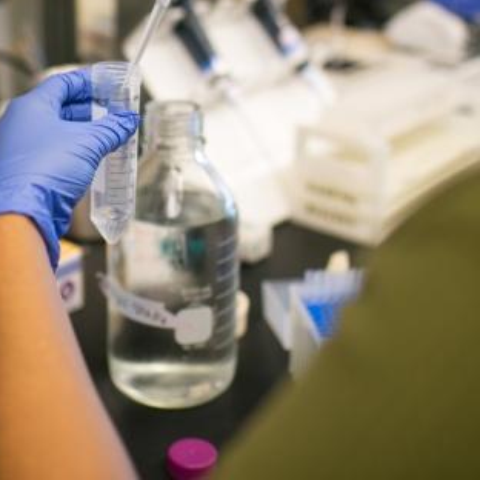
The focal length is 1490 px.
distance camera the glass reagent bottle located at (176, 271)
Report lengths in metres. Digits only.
1.095
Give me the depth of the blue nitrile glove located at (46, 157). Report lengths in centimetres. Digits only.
89.3
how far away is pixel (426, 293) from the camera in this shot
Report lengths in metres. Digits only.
0.710
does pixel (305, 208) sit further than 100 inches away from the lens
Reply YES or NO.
NO
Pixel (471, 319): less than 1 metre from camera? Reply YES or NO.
YES
